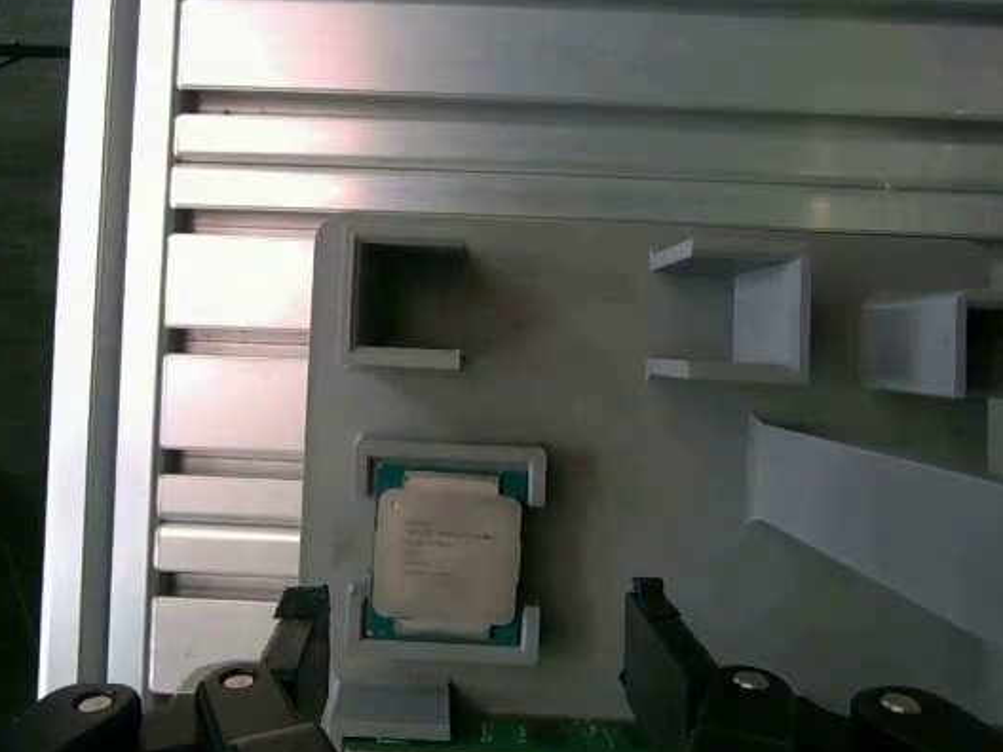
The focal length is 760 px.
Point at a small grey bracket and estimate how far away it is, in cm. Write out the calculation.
Location: (990, 342)
Edge pixels: (952, 291), (952, 397)
Size in the image = 397 - 291 = 106 px
True size ≈ 2.9 cm
Depth = focal length · true size / size in the image = 760 · 2.9 / 106 = 20.8 cm
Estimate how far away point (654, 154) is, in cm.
25.0
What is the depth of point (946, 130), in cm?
24.9
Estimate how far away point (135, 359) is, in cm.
24.9
